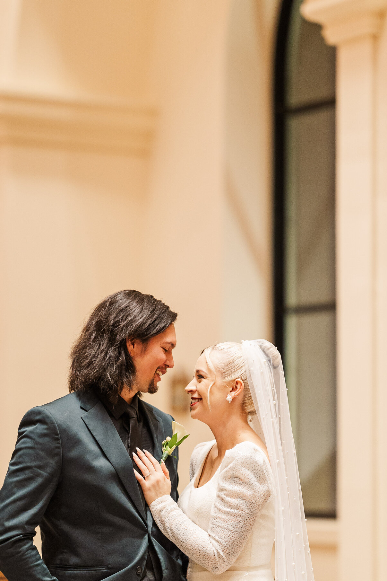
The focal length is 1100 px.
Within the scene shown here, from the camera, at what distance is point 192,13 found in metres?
8.30

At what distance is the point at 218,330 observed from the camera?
773 cm

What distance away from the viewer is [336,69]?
7730mm

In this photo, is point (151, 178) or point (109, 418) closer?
point (109, 418)

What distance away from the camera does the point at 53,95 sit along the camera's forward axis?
8.38m

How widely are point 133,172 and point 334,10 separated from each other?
307cm

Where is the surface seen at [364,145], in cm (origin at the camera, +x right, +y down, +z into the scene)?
(94, -79, 604)

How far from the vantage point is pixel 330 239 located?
26.6 feet

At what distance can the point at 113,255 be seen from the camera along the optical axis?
8749 mm

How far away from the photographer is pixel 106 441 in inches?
127

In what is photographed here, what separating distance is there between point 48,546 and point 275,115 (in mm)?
5581

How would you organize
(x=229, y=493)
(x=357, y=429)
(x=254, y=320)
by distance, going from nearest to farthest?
(x=229, y=493)
(x=357, y=429)
(x=254, y=320)

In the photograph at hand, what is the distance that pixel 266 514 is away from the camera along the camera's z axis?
334cm

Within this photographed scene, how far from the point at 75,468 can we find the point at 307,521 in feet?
16.3

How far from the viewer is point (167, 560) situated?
3322mm

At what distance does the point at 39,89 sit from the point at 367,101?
3.26 m

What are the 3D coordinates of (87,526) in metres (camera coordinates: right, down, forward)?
(-0.31, 0.69, 3.19)

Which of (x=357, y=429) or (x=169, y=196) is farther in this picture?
(x=169, y=196)

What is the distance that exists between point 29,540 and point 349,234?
3.40 m

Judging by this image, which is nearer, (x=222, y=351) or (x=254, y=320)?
(x=222, y=351)

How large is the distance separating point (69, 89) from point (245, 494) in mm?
5848

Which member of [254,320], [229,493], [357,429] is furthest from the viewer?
[254,320]

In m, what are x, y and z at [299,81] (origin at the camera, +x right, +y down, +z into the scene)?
(0.80, -1.58, 8.32)
